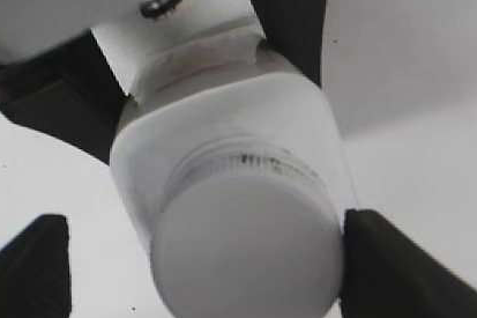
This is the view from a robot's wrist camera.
Within 4 centimetres, is the end effector aimed at the bottle?
=> yes
I want to know the distance between the gripper fingertips and the round cap. Give it in centimeters.
=> The gap is 1.0 centimetres.
Camera-to-bottle range (centimeters)?
=> Maybe 11.4 centimetres.
